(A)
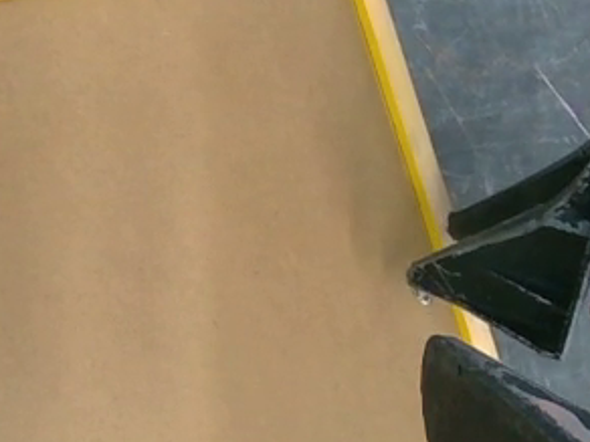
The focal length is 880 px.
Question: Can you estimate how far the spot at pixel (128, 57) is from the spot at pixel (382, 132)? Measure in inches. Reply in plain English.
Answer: 6.0 inches or so.

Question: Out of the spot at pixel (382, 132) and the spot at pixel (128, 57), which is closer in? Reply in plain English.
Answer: That's the spot at pixel (128, 57).

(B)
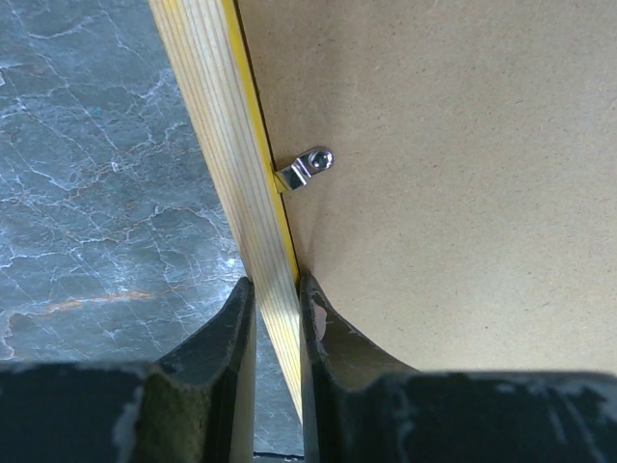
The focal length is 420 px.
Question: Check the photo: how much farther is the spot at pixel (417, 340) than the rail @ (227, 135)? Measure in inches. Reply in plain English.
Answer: 2.9 inches farther.

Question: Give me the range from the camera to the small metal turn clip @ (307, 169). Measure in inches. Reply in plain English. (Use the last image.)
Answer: 5.0 inches.

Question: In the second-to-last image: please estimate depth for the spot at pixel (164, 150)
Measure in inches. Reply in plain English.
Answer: Its depth is about 16.0 inches.

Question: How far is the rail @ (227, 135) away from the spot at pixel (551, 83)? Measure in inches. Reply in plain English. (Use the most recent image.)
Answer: I get 3.3 inches.

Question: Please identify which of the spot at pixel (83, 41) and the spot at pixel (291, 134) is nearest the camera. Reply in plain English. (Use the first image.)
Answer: the spot at pixel (83, 41)

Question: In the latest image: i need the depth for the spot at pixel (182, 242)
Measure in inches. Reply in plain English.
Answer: I'd estimate 6.0 inches.

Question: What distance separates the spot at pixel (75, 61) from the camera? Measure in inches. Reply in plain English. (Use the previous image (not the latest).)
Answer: Maybe 15.1 inches.

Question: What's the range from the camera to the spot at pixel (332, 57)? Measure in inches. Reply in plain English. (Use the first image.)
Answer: I'd say 18.4 inches.

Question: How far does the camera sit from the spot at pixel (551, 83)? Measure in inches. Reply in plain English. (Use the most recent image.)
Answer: The depth is 4.3 inches.

